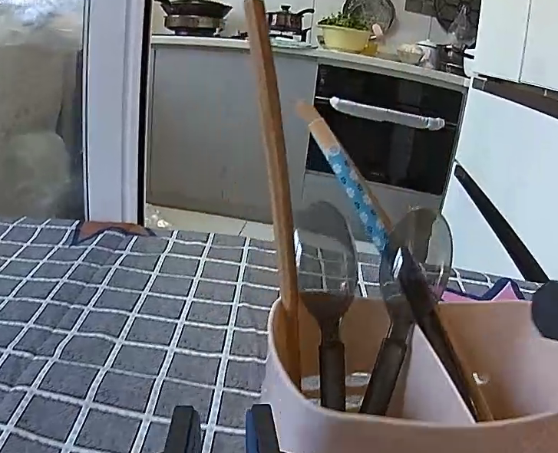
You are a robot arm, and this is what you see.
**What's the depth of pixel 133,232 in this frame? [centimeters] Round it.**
Around 54 cm.

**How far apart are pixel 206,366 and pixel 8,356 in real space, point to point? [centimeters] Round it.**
Around 16 cm.

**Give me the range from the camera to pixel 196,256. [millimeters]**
Around 507 mm.

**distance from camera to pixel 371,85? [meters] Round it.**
Around 1.82 m.

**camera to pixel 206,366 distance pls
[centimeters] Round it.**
Around 34 cm.

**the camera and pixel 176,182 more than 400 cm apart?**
No.

